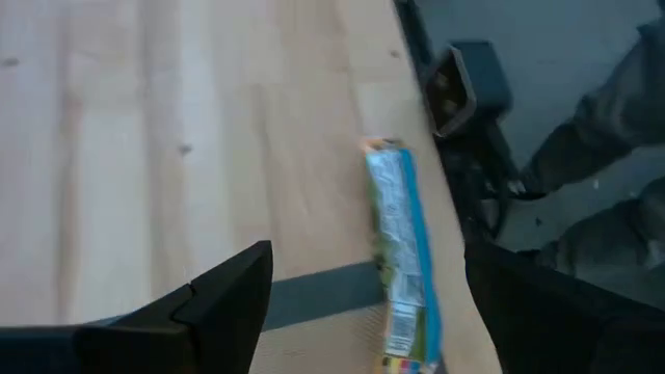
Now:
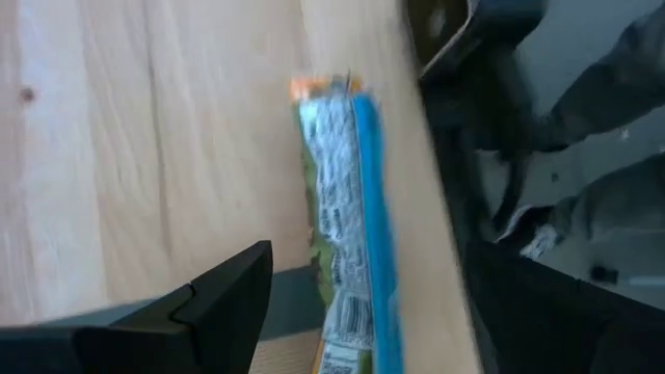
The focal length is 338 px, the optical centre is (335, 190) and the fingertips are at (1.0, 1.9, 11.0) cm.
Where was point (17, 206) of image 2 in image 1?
[180, 220]
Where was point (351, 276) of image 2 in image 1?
[406, 262]
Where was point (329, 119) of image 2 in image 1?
[387, 163]
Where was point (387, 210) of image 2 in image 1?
[424, 222]
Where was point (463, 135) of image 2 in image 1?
[467, 178]
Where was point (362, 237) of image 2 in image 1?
[412, 236]
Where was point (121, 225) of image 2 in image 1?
[246, 233]
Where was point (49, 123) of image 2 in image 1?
[200, 167]
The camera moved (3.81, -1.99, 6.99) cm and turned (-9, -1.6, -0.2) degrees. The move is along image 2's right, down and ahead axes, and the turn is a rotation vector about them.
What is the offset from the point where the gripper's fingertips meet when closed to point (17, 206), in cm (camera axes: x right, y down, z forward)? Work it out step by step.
Same point in image 1: (180, 220)
Lens distortion: small
With the camera's turn undone = (180, 220) rotated by (9, 1.6, 0.2) degrees = (191, 166)
Shift in x = 191 - 17 = 174 px
Pixels from centre = 191 - 335 = -144 px
Depth = (focal length * move right - pixels from centre * move ahead) / shift = (338 * 3.81 - (-144) * 6.99) / 174 = (1287.78 - (-1006.56)) / 174 = 2294.34 / 174 = 13.2 cm
Right of the camera ~ -12.6 cm
Down from the camera ~ 0.6 cm
Offset = (right, down, depth) - fingertips = (-12.6, 0.6, 13.2) - (1.0, 1.9, 11.0) = (-13.6, -1.3, 2.2) cm
Would closing now pinch that exact spot? no
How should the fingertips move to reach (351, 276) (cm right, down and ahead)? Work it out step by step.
Same point in image 1: (406, 262)
Lens distortion: small
With the camera's turn undone = (406, 262) rotated by (9, 1.6, 0.2) degrees = (414, 208)
Shift in y = 208 - 276 = -68 px
Pixels from centre = 208 - 190 = 18 px
Depth = (focal length * move down - pixels from centre * move ahead) / shift = (338 * (-1.99) - 18 * 6.99) / (-68) = (-672.62 - 125.82) / (-68) = -798.44 / (-68) = 11.7 cm
Right of the camera = (x - centre x) * depth / focal length = (351 - 335) * 11.7 / 338 = 0.6 cm
Down from the camera = (y - centre y) * depth / focal length = (276 - 190) * 11.7 / 338 = 3.0 cm
Offset = (right, down, depth) - fingertips = (0.6, 3.0, 11.7) - (1.0, 1.9, 11.0) = (-0.4, 1.1, 0.7) cm
Would closing now pinch that exact spot? maybe
